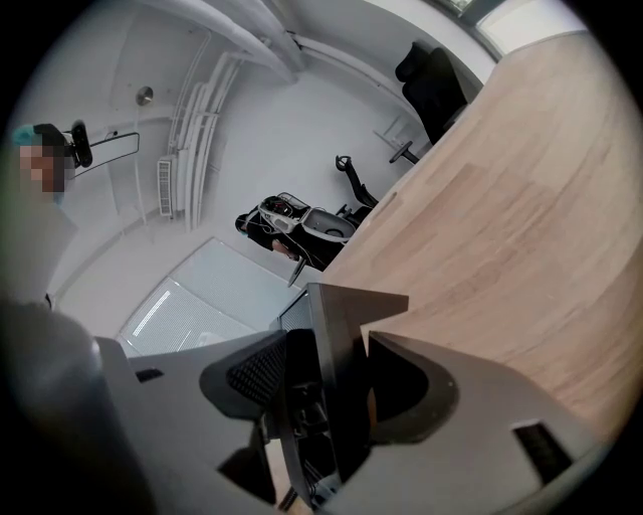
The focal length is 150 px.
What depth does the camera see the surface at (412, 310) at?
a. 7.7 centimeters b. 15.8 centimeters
b. 15.8 centimeters
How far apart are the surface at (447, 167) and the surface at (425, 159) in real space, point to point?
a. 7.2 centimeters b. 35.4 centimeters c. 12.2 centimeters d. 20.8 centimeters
c. 12.2 centimeters
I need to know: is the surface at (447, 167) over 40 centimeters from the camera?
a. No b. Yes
a. No
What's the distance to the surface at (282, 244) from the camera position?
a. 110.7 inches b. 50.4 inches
b. 50.4 inches
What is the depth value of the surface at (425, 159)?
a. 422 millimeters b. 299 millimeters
b. 299 millimeters
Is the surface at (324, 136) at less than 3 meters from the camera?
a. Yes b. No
a. Yes
